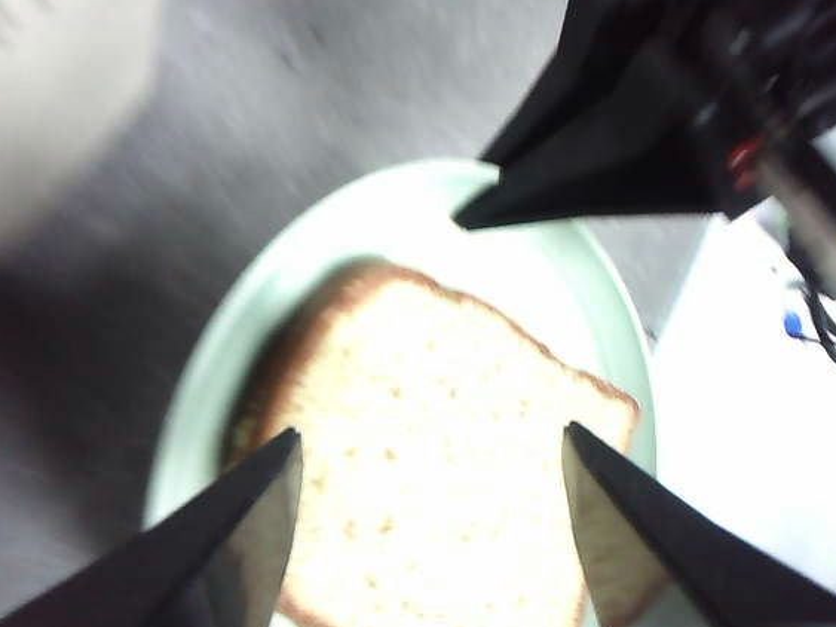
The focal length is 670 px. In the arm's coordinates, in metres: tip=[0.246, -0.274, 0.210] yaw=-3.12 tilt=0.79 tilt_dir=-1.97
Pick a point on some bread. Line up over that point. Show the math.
Bread: at (437, 473)
Spot straight below the gripper: (355, 468)
Gap right in the image ≈ 0.024 m
Gap up in the image ≈ -0.001 m
Image right, in the arm's axes = (cos(yaw), sin(yaw)) = (cos(-3.12), sin(-3.12)) = (-1.000, -0.022)
Image up, in the arm's axes = (-sin(yaw), cos(yaw)) = (0.022, -1.000)
Move = gap right × image right + gap up × image up = 0.024 × (-1.000, -0.022) + (-0.001) × (0.022, -1.000) = (-0.024, 0.000) m
New position = tip + move = (0.246, -0.274) + (-0.024, 0.000) = (0.222, -0.274) m
Length of the move = √((-0.024)² + 0.000²) = 0.024 m
Lined up before moving (within 0.02 m)? 0.024 ≥ 0.02, so no
